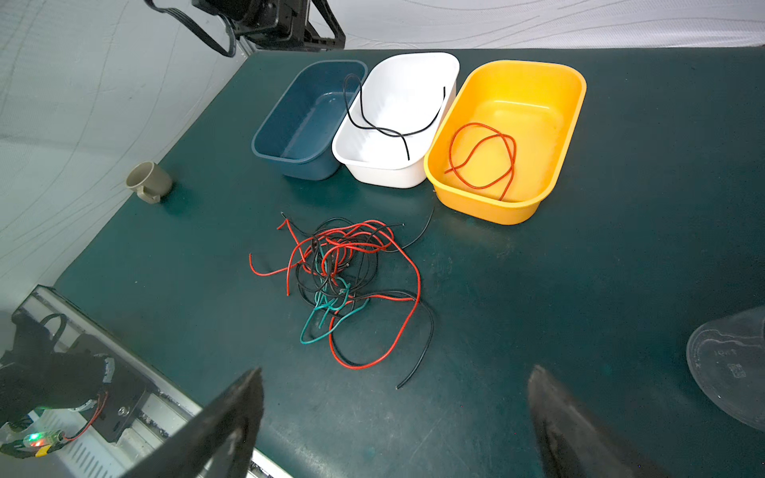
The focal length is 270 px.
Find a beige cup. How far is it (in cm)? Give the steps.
Pixel: (150, 181)
Edge pixels: (133, 168), (164, 194)
Span in the image = sqrt((164 - 133)**2 + (194 - 168)**2) = 40 px
Real span ~ 8.2 cm
Distance = focal length * real span / span in the image = 270 * 8.2 / 40 = 55.4 cm
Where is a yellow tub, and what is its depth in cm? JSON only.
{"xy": [524, 98], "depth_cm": 44.2}
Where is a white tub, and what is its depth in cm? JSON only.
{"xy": [405, 85], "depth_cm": 52.8}
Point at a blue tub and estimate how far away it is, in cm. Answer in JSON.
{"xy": [299, 128], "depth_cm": 56.5}
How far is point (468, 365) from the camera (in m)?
0.300
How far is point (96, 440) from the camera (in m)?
0.361
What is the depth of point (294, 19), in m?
0.253
